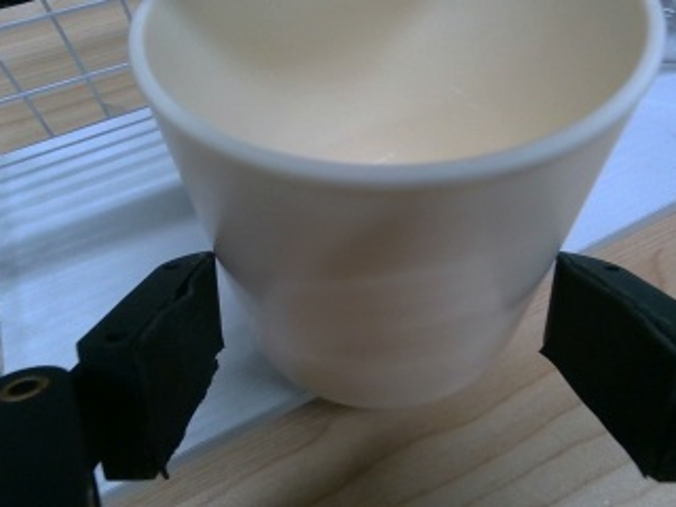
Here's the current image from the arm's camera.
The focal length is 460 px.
the surface at <146, 212> depth (centimeters) = 17.1
depth reading for the surface at <273, 396> (centimeters) = 13.1
the surface at <146, 212> to the surface at <273, 396> straight line (centimeters) = 8.7
farther from lens, the surface at <620, 178> or the surface at <497, 393> = surface at <620, 178>
the surface at <110, 303> distance from viewpoint (centimeters) = 15.1
the surface at <341, 415> distance to camera (centimeters) = 14.2
